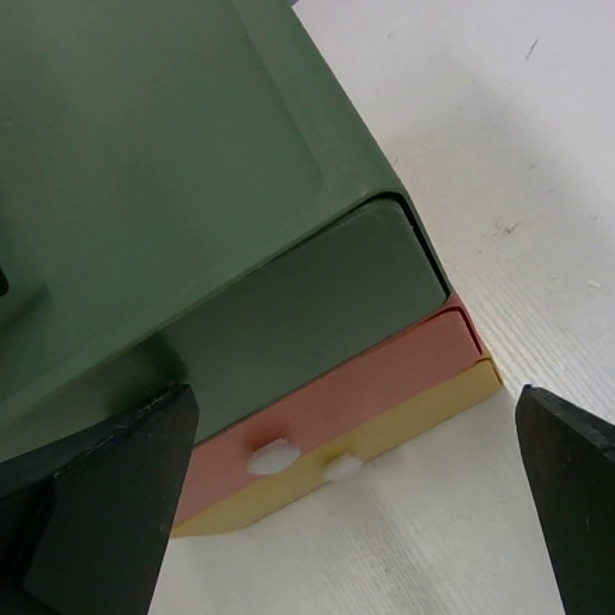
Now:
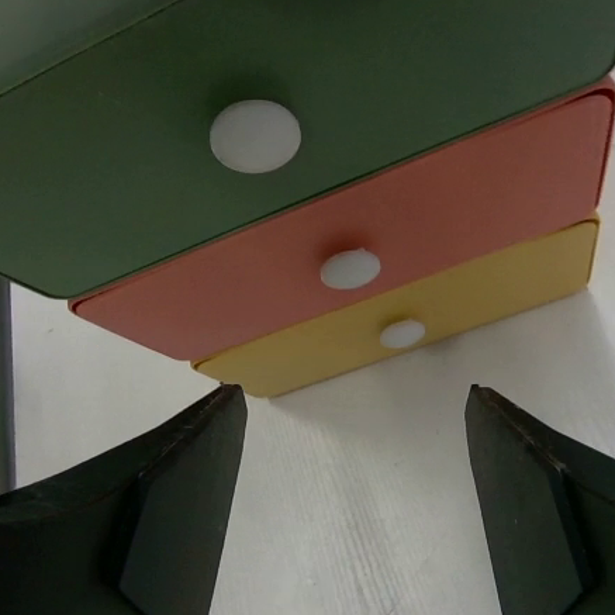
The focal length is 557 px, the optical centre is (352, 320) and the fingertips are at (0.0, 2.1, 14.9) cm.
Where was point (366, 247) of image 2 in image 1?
[282, 438]
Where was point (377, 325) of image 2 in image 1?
[321, 461]
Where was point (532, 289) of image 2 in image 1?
[453, 400]
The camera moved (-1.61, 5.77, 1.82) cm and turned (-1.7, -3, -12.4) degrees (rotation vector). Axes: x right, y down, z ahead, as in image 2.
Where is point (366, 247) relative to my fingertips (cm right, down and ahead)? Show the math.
In image 1: (282, 438)
Lens distortion: small
With the camera's turn undone = (282, 438) rotated by (1.7, 3, 12.4) degrees = (290, 406)
Parallax in y = 406 - 247 = 159 px
Pixels from centre = 406 - 320 = 86 px
Depth = (focal length · move down - pixels from centre · move ahead) / parallax = (557 · 5.77 - 86 · 1.82) / 159 = (3213.89 - 156.52) / 159 = 3057.37 / 159 = 19.2 cm
Right of the camera = (x - centre x) · depth / focal length = (366 - 352) · 19.2 / 557 = 0.5 cm
Down from the camera = (y - centre y) · depth / focal length = (247 - 320) · 19.2 / 557 = -2.5 cm
Offset = (right, down, depth) - fingertips = (0.5, -2.5, 19.2) - (0.0, 2.1, 14.9) = (0.5, -4.6, 4.3) cm
Between the fingers? no
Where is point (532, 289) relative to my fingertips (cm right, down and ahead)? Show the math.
In image 1: (453, 400)
Lens distortion: small
With the camera's turn undone = (453, 400) rotated by (1.7, 3, 12.4) degrees = (465, 407)
Parallax in y = 407 - 289 = 118 px
Pixels from centre = 407 - 320 = 87 px
Depth = (focal length · move down - pixels from centre · move ahead) / parallax = (557 · 5.77 - 87 · 1.82) / 118 = (3213.89 - 158.34) / 118 = 3055.55 / 118 = 25.9 cm
Right of the camera = (x - centre x) · depth / focal length = (532 - 352) · 25.9 / 557 = 8.4 cm
Down from the camera = (y - centre y) · depth / focal length = (289 - 320) · 25.9 / 557 = -1.4 cm
Offset = (right, down, depth) - fingertips = (8.4, -1.4, 25.9) - (0.0, 2.1, 14.9) = (8.4, -3.5, 11.0) cm
Between the fingers? no
